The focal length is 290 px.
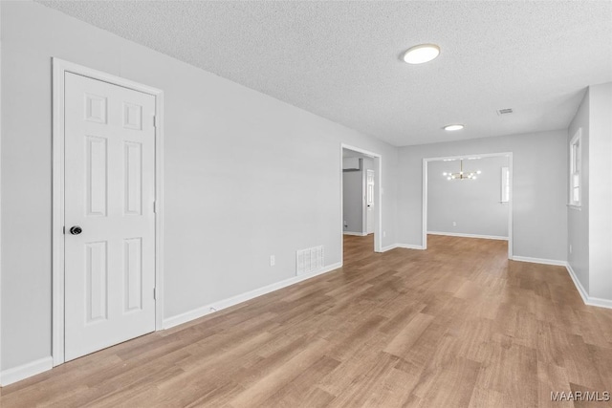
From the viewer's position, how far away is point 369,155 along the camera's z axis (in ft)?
19.9

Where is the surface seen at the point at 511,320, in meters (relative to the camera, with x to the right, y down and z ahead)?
(1.98, 1.13, 2.84)

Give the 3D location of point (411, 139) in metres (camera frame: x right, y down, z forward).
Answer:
(2.25, -1.39, 6.27)

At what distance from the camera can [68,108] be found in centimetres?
210

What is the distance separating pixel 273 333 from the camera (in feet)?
8.44

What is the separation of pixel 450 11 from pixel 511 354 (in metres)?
2.51

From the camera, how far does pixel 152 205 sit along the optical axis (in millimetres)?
2582

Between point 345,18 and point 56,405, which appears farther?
point 345,18

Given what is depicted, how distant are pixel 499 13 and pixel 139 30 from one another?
8.63 feet

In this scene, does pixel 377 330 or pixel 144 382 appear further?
pixel 377 330

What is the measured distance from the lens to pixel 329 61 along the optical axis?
9.07 feet

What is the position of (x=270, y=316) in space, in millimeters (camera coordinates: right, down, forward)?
(-359, 1130, 2943)

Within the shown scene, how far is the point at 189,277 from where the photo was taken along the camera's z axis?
9.33ft

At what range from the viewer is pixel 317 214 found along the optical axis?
4.57 meters

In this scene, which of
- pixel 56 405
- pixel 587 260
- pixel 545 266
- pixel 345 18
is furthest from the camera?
pixel 545 266

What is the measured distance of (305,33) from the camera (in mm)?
2301

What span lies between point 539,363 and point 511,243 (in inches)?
176

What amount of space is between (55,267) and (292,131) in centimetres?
293

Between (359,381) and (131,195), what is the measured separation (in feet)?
7.37

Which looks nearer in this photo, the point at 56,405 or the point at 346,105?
the point at 56,405

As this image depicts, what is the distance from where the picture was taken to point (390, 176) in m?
6.93

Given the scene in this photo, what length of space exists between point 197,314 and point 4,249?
5.12 feet

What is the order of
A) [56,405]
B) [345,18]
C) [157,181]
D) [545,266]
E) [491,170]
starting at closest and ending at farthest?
[56,405] < [345,18] < [157,181] < [545,266] < [491,170]
